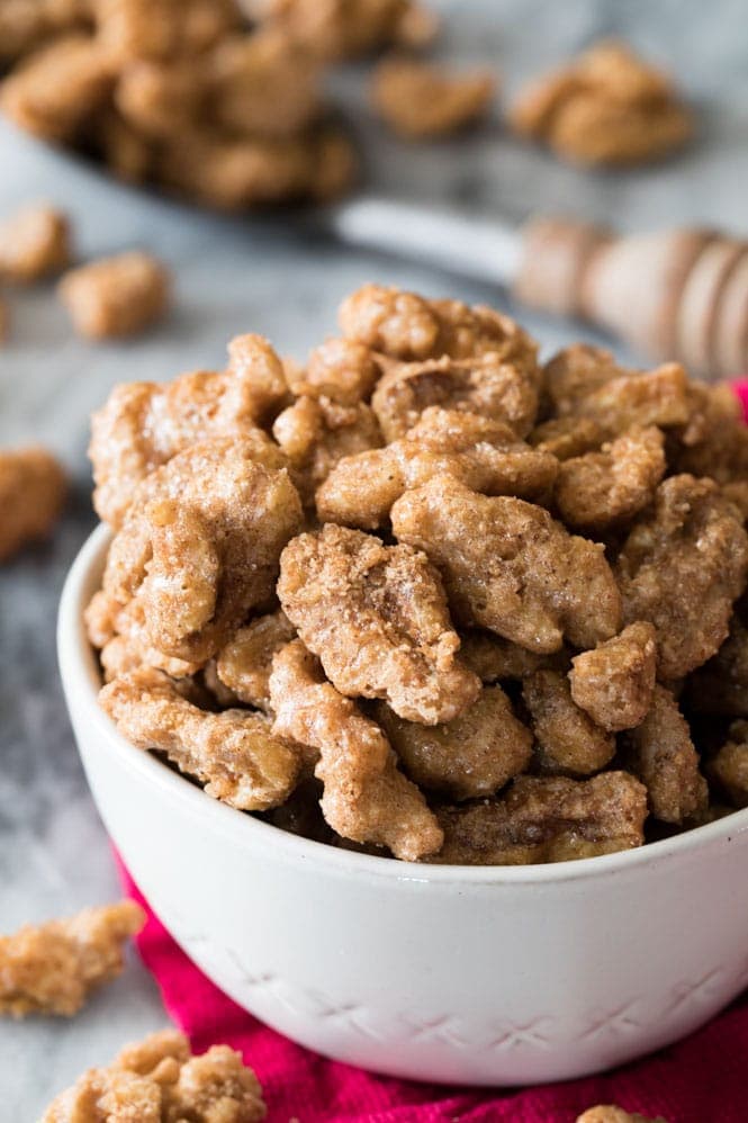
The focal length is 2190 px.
true distance the candied walnut at column 429, row 458 to the walnut crumb at column 116, row 295 (cm) = 15.6
the candied walnut at column 429, row 458 span (cm) = 2.7
closer: the walnut crumb at column 116, row 295 or the candied walnut at column 429, row 458 = candied walnut
length (the scattered nut on table at column 604, row 109) (cm) = 3.6
